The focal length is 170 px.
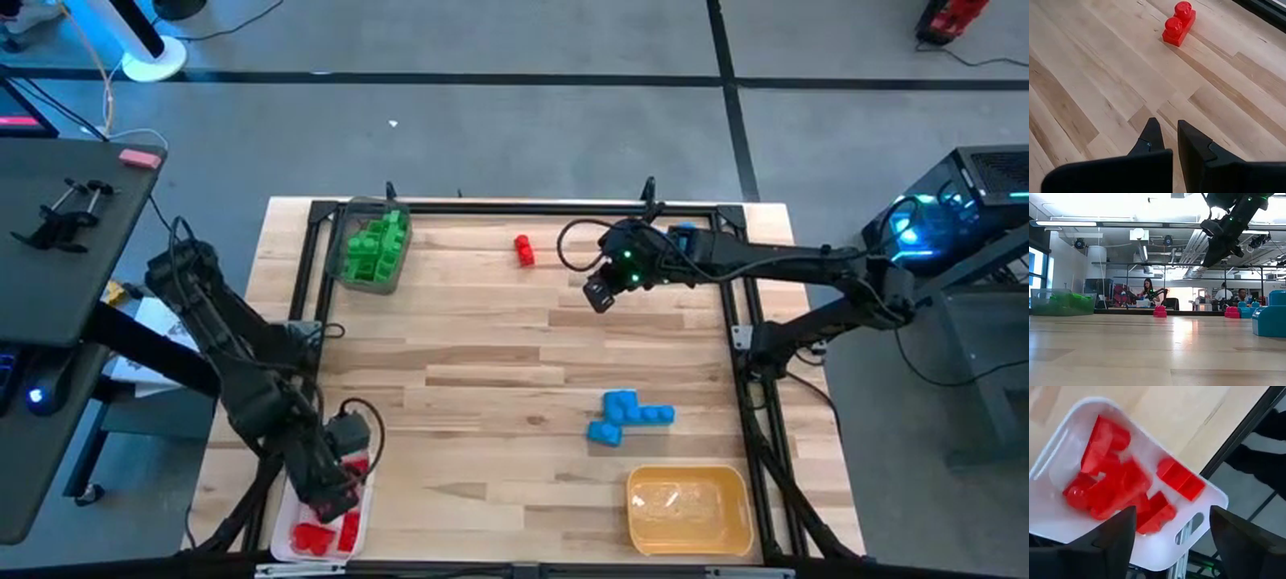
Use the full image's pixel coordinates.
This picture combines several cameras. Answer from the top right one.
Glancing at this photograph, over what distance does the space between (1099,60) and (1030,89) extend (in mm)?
138

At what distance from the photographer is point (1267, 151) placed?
230mm

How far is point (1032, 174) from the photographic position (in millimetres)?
282

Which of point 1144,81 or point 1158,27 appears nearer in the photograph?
point 1144,81

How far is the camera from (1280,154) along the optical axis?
0.23 meters

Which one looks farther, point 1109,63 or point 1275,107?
point 1109,63

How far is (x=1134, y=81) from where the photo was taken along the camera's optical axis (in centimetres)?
29.4

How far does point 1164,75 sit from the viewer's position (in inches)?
11.29

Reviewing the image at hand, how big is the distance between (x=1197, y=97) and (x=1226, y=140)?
74 mm

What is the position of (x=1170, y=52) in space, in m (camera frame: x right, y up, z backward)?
(0.022, 0.075, -0.296)

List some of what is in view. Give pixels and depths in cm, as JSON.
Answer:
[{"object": "small two-stud red brick", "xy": [1179, 22], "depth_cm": 26.7}, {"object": "bare wooden tabletop", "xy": [1069, 96], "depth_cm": 30.8}]

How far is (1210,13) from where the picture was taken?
30.1 centimetres

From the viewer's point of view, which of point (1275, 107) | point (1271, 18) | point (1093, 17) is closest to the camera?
point (1275, 107)

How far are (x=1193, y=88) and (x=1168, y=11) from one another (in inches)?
6.10

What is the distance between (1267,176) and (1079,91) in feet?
1.03

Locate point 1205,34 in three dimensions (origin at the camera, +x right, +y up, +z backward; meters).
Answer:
(0.082, 0.106, -0.292)

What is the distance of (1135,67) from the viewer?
0.984 ft

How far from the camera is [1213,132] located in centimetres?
24.9
